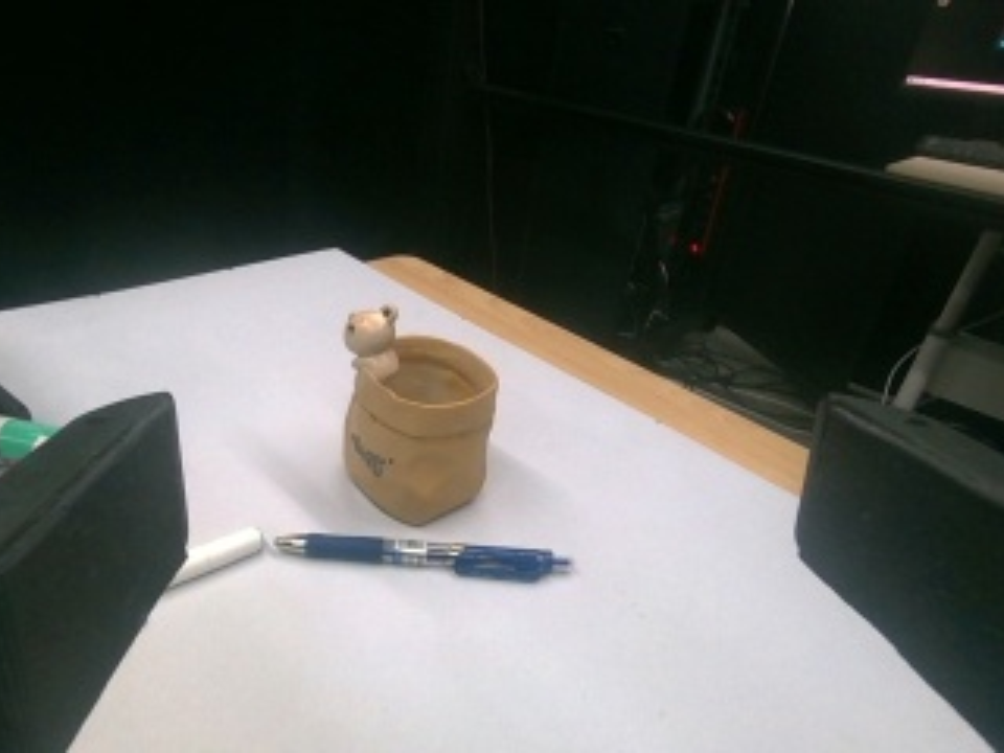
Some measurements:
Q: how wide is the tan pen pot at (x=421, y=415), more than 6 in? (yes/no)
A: No.
